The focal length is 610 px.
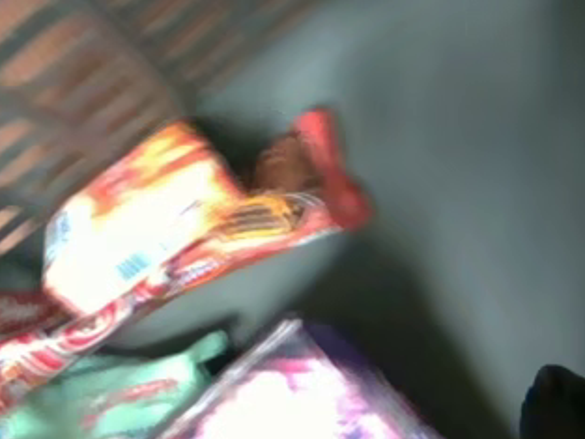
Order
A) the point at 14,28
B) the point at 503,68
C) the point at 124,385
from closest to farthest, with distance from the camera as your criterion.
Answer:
the point at 14,28 < the point at 124,385 < the point at 503,68

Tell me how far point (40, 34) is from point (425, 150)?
169mm

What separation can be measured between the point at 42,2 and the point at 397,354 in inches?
7.69

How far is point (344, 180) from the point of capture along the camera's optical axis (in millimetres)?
260

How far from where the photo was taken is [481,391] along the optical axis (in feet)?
0.857

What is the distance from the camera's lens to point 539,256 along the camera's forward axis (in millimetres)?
261

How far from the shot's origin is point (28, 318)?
0.234 m

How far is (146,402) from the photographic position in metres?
0.236

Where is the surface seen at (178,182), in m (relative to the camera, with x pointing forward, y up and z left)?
(0.220, 0.014, 0.042)

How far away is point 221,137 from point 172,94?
1.53 inches

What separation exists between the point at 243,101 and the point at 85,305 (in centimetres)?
10.9

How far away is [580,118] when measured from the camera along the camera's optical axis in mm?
261

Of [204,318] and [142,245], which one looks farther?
[204,318]

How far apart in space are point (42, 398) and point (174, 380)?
5.7 cm

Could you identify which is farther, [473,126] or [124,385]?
[473,126]

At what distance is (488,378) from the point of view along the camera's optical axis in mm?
261

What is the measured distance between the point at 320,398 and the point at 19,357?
0.118 meters

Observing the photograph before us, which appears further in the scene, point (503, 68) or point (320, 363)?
point (503, 68)

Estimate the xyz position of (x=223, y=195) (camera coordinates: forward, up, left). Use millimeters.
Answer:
(222, 9, 26)

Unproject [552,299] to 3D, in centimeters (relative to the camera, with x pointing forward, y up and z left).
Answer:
(26.1, -3.2, -10.5)

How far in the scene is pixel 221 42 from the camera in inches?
8.67

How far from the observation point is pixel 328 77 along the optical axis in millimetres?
265

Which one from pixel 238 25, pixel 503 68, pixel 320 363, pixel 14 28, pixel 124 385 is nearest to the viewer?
pixel 14 28
